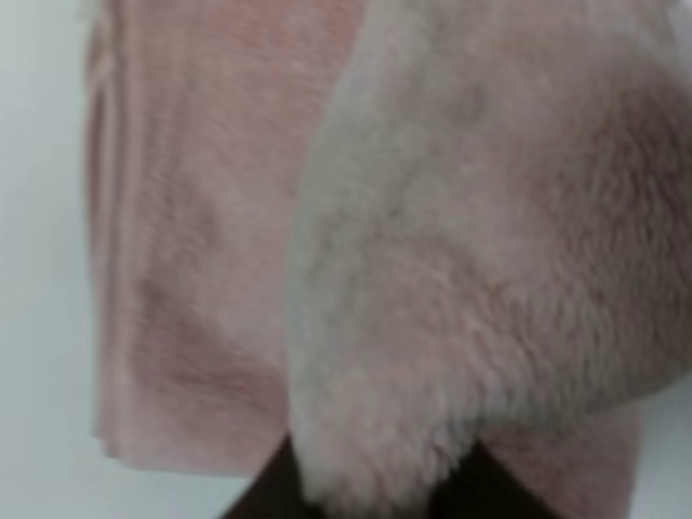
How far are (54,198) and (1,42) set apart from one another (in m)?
0.046

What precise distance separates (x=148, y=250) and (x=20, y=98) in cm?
5.7

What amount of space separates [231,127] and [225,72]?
0.016 meters

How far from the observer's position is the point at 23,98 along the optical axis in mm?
194

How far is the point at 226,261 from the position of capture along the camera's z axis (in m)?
0.203

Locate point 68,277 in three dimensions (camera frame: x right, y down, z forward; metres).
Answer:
(-0.088, 0.005, 0.209)

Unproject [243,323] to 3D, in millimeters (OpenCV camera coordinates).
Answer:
(-33, 20, 205)

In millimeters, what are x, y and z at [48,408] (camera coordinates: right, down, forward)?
(-100, 49, 221)

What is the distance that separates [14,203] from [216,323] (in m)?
0.070

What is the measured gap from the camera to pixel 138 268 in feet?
0.660

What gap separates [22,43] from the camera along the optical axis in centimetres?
19.0

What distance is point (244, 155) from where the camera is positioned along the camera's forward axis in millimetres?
201

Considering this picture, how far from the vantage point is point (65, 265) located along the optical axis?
0.208 metres

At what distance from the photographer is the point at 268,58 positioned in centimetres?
19.7

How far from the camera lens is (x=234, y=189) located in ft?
0.661

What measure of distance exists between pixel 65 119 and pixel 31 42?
0.023m

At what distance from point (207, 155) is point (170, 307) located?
0.048 meters

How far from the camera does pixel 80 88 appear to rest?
0.195m
